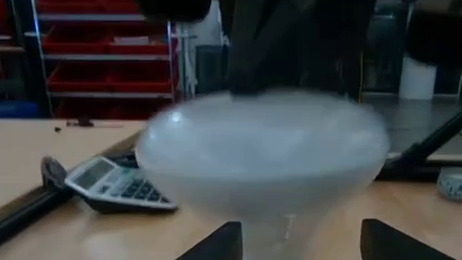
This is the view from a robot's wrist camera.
Question: Q: lateral offset of the calculator from the end effector's fingertips. Roughly is fine.
Answer: Left: 218 mm

Question: distance camera the calculator
Roughly is fine.
Answer: 488 mm

